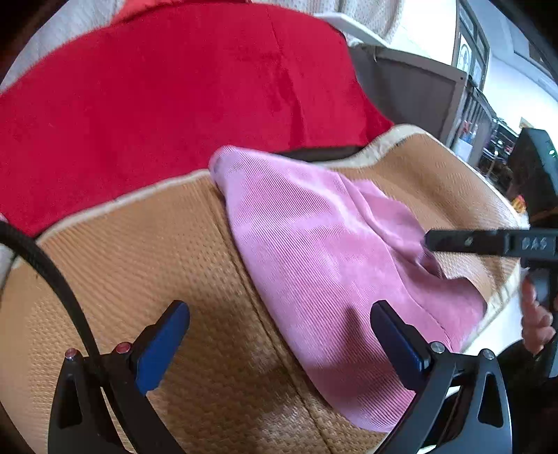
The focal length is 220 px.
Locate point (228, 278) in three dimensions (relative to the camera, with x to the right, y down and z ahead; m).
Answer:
(-0.051, 0.041, 0.215)

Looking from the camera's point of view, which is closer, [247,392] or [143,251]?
[247,392]

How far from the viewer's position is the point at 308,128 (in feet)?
1.488

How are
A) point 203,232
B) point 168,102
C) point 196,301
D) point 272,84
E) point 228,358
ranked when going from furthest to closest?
point 272,84, point 168,102, point 203,232, point 196,301, point 228,358

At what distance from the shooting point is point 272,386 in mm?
143

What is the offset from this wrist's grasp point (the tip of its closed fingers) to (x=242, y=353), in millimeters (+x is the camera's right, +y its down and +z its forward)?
(-30, 62, 31)

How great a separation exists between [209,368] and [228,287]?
84mm

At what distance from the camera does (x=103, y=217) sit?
0.847ft

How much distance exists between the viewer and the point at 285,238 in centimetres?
15.9

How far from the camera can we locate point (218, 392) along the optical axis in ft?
0.441

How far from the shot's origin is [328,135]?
480mm

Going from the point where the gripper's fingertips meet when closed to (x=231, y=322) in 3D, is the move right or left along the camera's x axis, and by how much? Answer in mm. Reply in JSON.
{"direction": "left", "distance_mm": 42}

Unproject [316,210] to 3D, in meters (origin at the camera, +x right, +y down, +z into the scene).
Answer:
(0.031, -0.023, 0.172)

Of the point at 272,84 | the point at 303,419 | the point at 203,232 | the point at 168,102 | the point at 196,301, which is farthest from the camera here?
the point at 272,84

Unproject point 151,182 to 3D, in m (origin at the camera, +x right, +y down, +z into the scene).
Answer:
(-0.243, -0.109, 0.351)

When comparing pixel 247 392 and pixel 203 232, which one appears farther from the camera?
pixel 203 232

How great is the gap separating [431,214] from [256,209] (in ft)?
1.278

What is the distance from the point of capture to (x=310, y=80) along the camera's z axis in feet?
1.400

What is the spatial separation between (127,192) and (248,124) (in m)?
0.282

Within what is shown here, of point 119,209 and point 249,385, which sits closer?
point 249,385

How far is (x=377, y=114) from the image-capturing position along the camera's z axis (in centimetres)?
52.2

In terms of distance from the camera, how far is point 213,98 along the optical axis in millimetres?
359

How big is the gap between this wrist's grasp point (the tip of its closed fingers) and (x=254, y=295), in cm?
7.9

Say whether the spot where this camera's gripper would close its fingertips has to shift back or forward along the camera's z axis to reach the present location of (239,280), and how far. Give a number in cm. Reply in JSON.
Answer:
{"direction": "forward", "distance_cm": 8.4}

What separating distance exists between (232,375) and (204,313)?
6.4 cm

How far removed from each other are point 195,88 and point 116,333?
0.443m

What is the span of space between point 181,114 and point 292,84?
26.3cm
